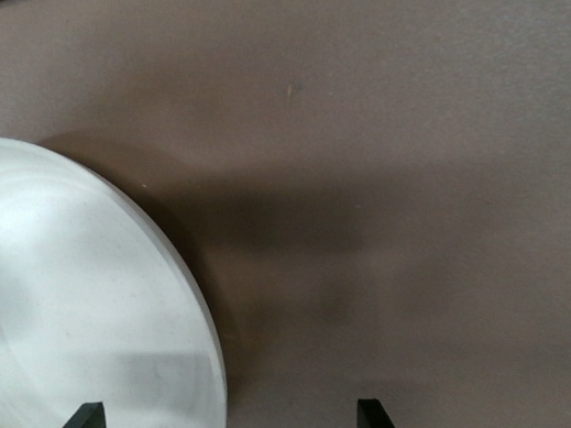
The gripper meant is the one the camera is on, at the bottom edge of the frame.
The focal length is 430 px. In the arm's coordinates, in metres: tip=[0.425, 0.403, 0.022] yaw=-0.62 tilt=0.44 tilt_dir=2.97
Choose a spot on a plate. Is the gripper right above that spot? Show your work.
Plate: pixel (48, 318)
Going straight down, the gripper lands at: (254, 378)
Error right in the picture ~ -0.112 m
Error up in the picture ~ 0.010 m
Picture right, in the arm's axes = (cos(yaw), sin(yaw)) = (cos(-0.62), sin(-0.62)) = (0.814, -0.581)
Picture up, in the arm's axes = (-sin(yaw), cos(yaw)) = (0.581, 0.814)
Move = error right * picture right + error up * picture up = -0.112 * (0.814, -0.581) + 0.010 * (0.581, 0.814) = (-0.085, 0.073) m
Goal = tip + move = (0.425, 0.403) + (-0.085, 0.073) = (0.340, 0.476) m
Distance to move = sqrt((-0.085)**2 + 0.073**2) = 0.112 m
Lined up (within 0.02 m)? 0.112 >= 0.02, so no
